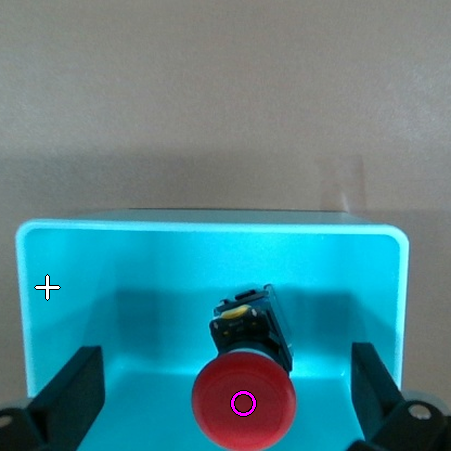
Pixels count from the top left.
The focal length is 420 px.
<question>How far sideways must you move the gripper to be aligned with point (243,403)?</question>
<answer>right 0.6 cm</answer>
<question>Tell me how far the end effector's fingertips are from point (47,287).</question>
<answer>about 7.7 cm</answer>
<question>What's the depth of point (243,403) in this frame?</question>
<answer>about 14.7 cm</answer>
